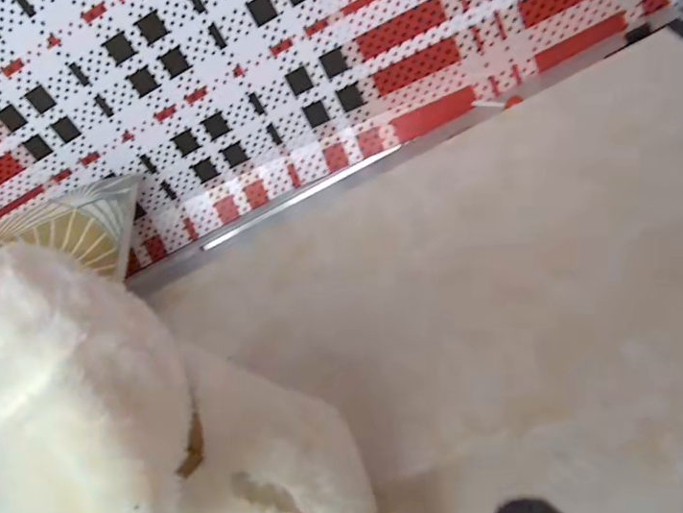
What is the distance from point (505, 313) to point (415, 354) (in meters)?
0.055

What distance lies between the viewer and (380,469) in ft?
1.254

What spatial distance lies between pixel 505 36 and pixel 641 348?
25.7cm

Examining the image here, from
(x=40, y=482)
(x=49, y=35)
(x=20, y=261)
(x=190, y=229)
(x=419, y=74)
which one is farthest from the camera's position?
(x=190, y=229)

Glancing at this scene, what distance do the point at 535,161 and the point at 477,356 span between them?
0.146 metres

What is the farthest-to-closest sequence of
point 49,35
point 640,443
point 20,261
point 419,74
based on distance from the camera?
point 419,74 > point 49,35 > point 640,443 > point 20,261

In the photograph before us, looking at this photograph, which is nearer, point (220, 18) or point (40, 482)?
point (40, 482)

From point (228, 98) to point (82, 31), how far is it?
13.1cm

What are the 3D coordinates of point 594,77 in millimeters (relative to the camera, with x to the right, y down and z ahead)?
(172, -122, 509)

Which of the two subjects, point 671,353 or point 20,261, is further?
point 671,353

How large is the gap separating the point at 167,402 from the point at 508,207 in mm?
293

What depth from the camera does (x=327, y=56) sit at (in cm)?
51.9

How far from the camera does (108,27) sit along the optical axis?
1.490 feet

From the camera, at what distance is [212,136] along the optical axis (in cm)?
54.1

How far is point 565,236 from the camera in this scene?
1.422 feet

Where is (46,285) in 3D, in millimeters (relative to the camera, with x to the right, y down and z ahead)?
(-111, 11, 228)

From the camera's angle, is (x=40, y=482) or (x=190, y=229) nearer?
(x=40, y=482)

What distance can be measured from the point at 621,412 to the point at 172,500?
23.3cm

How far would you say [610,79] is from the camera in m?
0.501

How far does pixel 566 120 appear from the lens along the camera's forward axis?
0.493 m

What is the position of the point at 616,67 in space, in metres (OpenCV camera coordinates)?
(0.186, -0.127, 0.506)

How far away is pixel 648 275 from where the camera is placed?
400 mm

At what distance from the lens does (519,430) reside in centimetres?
37.1
